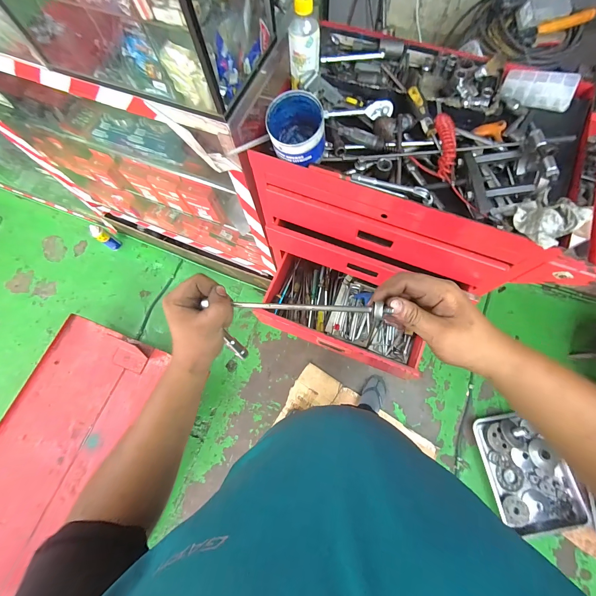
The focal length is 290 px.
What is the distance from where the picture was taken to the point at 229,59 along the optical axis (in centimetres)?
49.2

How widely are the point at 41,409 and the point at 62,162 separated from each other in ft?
3.48

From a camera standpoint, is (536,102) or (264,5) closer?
(264,5)

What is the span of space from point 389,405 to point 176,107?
1362 millimetres

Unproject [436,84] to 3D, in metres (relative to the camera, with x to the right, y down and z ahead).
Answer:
(0.319, -0.493, 0.665)

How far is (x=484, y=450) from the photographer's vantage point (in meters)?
1.26

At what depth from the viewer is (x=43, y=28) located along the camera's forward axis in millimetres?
531

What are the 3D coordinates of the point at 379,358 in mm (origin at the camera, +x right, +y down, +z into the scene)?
(234, 173, 829)

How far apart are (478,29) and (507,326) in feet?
4.41

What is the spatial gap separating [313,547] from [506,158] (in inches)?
26.45

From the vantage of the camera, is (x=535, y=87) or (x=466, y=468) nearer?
(x=535, y=87)

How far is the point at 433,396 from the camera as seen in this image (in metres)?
1.35

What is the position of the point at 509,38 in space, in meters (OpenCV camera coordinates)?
(0.847, -1.038, 1.154)

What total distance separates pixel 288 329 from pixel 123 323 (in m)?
1.12

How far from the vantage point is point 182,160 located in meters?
0.84

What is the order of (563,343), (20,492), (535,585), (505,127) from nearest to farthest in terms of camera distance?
(535,585)
(505,127)
(20,492)
(563,343)

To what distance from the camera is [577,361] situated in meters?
1.28

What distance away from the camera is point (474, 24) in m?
1.20

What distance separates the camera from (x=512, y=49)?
1.15m

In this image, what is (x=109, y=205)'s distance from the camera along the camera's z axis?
1.44 m

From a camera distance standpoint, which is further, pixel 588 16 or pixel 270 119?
pixel 588 16

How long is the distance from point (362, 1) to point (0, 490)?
265.1cm

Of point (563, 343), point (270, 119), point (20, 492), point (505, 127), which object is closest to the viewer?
point (270, 119)
